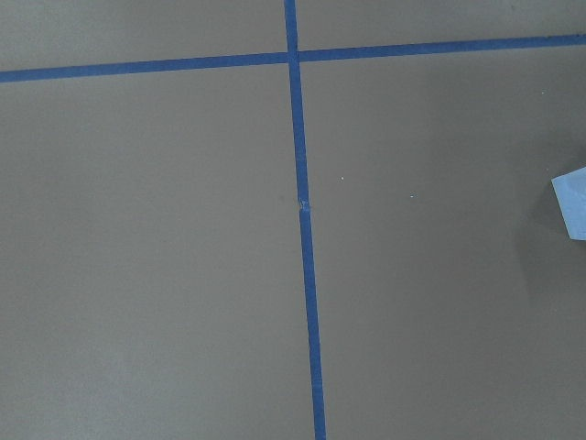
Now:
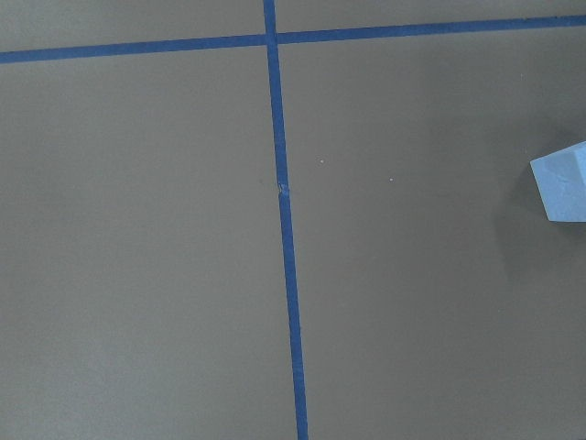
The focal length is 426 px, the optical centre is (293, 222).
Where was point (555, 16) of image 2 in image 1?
[577, 34]
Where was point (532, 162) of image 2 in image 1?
[553, 180]
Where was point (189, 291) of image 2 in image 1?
[209, 306]
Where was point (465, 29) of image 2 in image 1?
[487, 47]
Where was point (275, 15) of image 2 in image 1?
[297, 33]
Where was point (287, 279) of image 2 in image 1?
[307, 295]
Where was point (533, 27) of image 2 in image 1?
[555, 44]
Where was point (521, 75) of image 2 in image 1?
[543, 93]
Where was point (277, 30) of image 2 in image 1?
[299, 48]
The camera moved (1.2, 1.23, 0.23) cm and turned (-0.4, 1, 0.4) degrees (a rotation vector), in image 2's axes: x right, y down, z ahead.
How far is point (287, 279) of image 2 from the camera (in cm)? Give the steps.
Same point in image 1: (307, 295)
Lens distortion: small
Without the rotation = (307, 295) rotated by (0.4, -1, -0.4) degrees = (300, 292)
Parallax in x = 300 - 287 = 13 px
Pixels from centre = 300 - 293 = 7 px
Depth = (focal length * move right - pixels from centre * move ahead) / parallax = (426 * 1.2 - 7 * 0.23) / 13 = (511.2 - 1.61) / 13 = 509.59 / 13 = 39.2 cm
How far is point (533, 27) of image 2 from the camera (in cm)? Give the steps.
Same point in image 1: (555, 44)
Lens distortion: small
Without the rotation = (555, 44) rotated by (0.4, -1, -0.4) degrees = (544, 41)
Parallax in y = 41 - 27 = 14 px
Pixels from centre = 41 - 222 = -181 px
Depth = (focal length * move down - pixels from centre * move ahead) / parallax = (426 * 1.23 - (-181) * 0.23) / 14 = (523.98 - (-41.63)) / 14 = 565.61 / 14 = 40.4 cm
